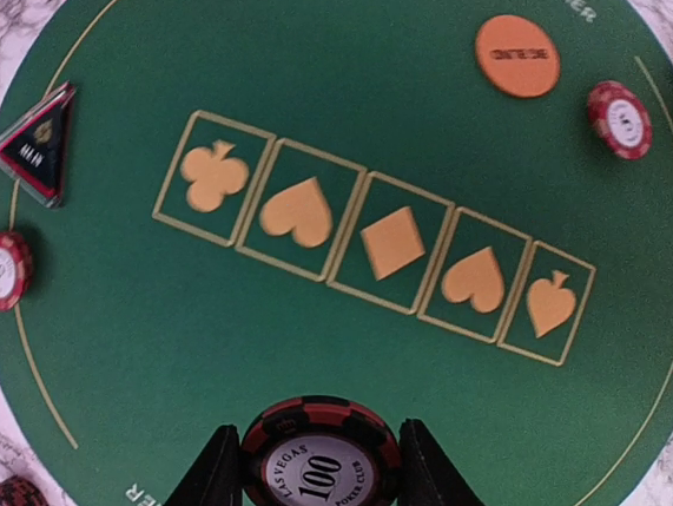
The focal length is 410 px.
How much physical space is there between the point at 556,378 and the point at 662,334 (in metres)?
0.086

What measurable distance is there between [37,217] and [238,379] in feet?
0.467

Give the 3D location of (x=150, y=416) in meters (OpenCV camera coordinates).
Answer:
(-0.095, 0.086, 0.184)

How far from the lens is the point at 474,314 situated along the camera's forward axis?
0.189m

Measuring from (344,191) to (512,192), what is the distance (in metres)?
0.084

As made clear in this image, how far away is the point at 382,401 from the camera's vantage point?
18.8cm

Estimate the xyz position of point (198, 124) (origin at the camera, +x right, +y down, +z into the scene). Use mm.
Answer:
(-67, -63, 184)

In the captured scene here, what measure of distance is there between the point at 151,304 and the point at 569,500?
0.270 metres

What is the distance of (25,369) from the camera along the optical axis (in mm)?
182

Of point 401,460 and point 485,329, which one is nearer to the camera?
point 401,460

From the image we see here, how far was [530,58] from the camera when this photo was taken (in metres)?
0.185

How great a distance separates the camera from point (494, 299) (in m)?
0.190

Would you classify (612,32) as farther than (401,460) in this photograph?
Yes

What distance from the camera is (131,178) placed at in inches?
7.20

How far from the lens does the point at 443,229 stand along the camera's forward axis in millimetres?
188

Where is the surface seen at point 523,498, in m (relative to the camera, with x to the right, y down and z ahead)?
(0.111, 0.144, 0.192)

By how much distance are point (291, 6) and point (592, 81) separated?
17.6 cm

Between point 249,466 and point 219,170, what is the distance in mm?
138

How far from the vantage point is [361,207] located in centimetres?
18.7

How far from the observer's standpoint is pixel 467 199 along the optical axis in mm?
188
